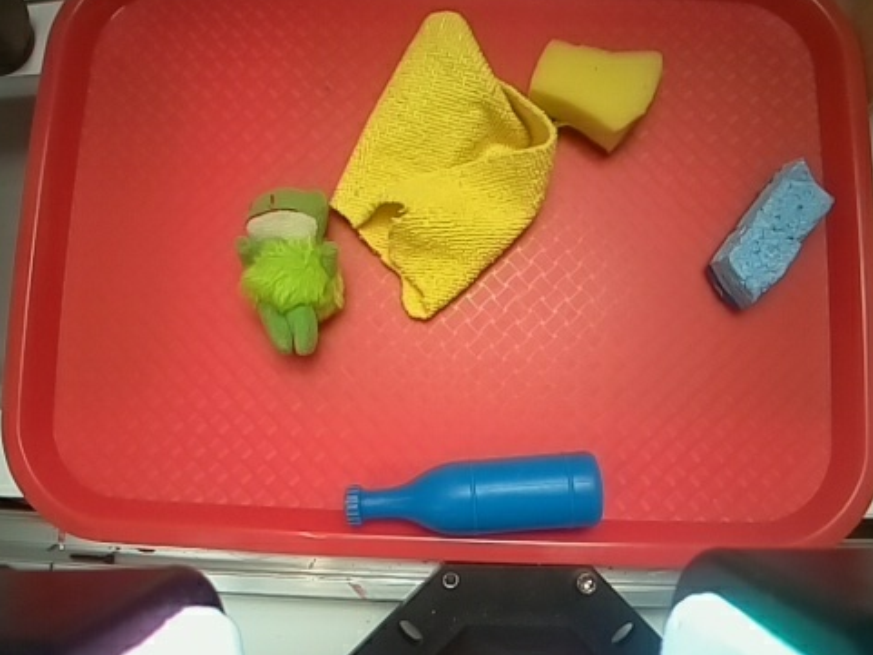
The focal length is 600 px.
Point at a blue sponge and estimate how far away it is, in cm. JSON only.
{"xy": [768, 233], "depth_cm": 26.4}
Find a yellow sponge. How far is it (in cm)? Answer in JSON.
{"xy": [598, 91], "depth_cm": 27.1}
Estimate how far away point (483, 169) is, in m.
0.28
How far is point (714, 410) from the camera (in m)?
0.28
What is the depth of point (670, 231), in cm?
28.2
